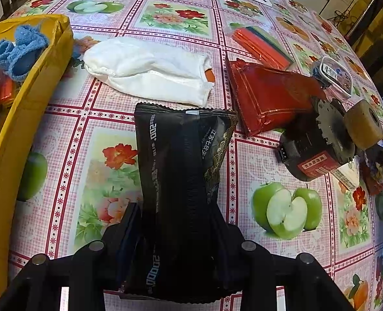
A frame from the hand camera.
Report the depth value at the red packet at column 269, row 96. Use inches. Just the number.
6.6

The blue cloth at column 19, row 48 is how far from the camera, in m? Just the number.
0.094

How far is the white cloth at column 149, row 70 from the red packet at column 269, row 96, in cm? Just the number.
10.9

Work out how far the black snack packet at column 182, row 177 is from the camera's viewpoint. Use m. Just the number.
0.099

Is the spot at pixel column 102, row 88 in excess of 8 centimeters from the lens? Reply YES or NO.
YES

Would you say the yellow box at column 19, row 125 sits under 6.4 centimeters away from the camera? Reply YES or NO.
NO

